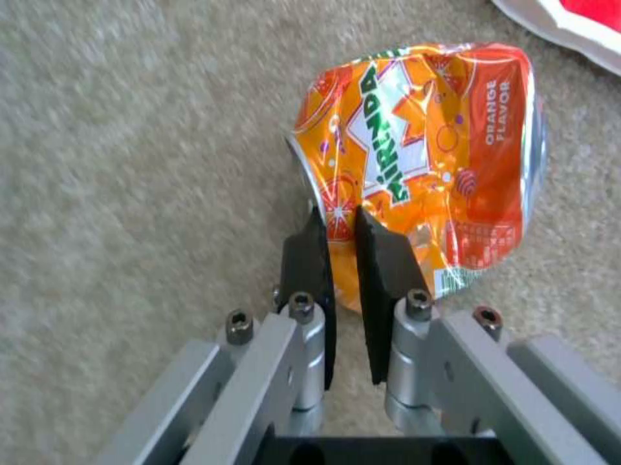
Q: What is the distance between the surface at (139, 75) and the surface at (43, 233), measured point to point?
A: 73mm
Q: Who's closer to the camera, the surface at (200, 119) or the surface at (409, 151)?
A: The surface at (409, 151)
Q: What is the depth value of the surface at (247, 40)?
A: 169mm
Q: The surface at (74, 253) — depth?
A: 147mm
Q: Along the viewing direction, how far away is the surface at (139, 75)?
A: 161mm
